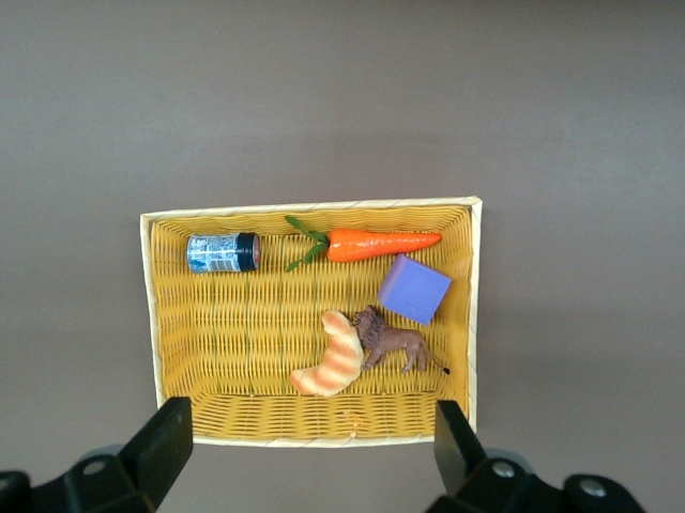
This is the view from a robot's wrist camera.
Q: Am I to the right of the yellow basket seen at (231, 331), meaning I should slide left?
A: yes
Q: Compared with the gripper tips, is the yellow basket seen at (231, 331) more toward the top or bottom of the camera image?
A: The yellow basket seen at (231, 331) is closer to the top edge than the gripper tips.
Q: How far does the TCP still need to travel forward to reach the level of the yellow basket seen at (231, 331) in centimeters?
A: Approx. 37.7 cm.
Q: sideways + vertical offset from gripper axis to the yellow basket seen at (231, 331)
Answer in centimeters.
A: It's 13.5 cm left and 8.2 cm down in the gripper's frame.
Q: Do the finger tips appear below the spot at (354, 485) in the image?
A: No.
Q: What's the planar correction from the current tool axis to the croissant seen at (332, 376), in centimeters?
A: In the gripper's own frame, pointing the fingers straight at the croissant seen at (332, 376) calls for a shift of 0.2 cm left and 12.9 cm down.
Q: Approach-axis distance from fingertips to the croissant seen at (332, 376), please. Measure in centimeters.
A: Estimated 34.1 cm.
